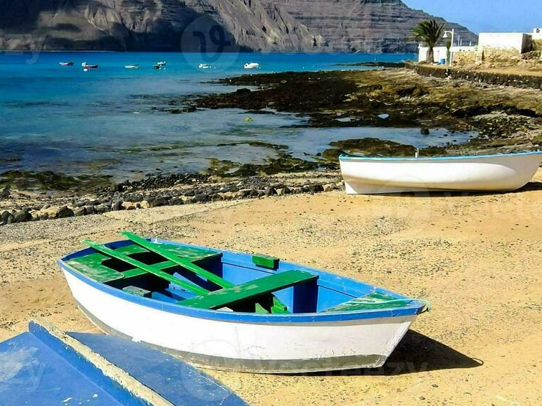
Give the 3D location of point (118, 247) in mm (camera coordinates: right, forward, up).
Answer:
(-2201, 9052, -647)

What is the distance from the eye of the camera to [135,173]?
77.5 ft

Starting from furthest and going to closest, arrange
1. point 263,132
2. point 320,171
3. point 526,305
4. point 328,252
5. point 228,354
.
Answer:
point 263,132, point 320,171, point 328,252, point 526,305, point 228,354

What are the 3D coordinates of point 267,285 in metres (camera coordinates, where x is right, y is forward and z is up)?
(-0.05, 7.53, -0.98)

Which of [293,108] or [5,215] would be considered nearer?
[5,215]

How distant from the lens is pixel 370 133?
34548mm

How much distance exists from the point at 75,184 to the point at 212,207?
717cm

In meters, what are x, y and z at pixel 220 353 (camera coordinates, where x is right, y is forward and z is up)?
(-0.56, 6.99, -1.66)

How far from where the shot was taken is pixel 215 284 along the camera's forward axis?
8.15 meters

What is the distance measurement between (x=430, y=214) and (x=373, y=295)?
8.03 metres

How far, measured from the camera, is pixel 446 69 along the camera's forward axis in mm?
60573

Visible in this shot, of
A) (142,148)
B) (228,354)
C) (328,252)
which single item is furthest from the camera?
(142,148)

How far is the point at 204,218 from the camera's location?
48.6 ft

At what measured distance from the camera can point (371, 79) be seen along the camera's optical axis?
66244mm

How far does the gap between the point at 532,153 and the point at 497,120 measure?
20759mm

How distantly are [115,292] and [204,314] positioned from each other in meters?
1.28

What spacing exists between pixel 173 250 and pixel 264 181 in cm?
1253

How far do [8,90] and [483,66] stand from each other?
154 feet

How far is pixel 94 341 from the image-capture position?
5310 mm

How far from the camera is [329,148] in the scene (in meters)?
28.8

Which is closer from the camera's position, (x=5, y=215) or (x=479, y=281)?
(x=479, y=281)

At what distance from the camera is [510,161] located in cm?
1576

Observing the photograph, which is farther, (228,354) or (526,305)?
(526,305)
